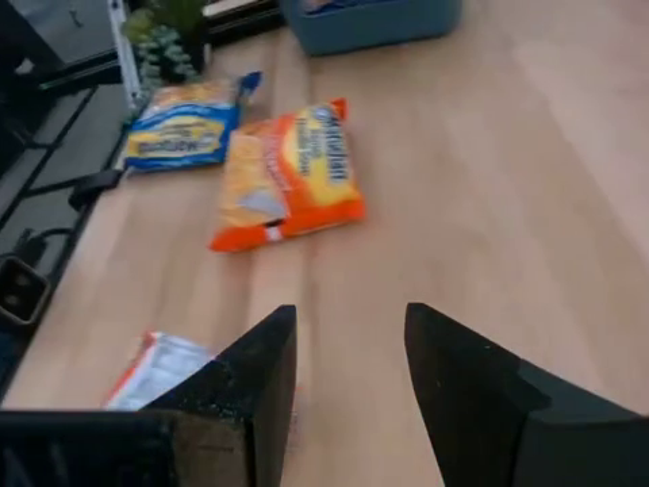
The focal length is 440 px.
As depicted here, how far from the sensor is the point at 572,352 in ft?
0.716

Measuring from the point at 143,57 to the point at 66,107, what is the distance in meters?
2.809

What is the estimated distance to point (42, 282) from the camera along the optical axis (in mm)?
343

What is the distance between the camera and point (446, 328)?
0.294 feet

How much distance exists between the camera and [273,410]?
73 millimetres

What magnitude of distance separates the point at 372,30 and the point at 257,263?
288 mm

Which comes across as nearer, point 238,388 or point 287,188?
point 238,388

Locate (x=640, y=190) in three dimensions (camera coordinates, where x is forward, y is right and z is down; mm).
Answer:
(270, 190, -32)

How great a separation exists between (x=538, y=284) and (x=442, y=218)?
0.074 m

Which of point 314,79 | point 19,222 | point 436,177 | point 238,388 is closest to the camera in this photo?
point 238,388

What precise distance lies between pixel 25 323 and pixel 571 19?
53.3 centimetres

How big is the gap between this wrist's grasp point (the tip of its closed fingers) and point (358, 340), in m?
0.148

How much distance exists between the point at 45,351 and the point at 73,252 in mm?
102

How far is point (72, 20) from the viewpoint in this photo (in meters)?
3.625

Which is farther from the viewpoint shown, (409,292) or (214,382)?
(409,292)

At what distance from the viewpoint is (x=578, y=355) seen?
0.217 metres

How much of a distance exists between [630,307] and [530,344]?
2.09 inches

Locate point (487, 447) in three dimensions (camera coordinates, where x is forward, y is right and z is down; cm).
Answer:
(6.8, 2.5, 3.1)

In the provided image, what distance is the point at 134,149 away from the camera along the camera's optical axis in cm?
43.1

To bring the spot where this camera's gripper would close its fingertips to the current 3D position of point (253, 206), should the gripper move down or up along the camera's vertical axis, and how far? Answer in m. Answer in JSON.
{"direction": "up", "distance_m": 0.046}

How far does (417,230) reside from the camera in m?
0.295

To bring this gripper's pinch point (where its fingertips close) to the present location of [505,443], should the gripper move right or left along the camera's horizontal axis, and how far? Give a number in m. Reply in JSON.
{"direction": "right", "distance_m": 0.020}

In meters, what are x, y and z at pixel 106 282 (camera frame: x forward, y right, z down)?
(0.345, -0.176, 0.031)

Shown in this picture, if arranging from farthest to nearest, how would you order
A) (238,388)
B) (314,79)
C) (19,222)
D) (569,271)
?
(19,222) > (314,79) > (569,271) > (238,388)

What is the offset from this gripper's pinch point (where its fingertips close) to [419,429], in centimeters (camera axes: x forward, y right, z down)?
(10.4, 4.0, 7.1)

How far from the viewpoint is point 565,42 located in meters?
0.387

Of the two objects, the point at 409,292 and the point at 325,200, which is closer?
the point at 409,292
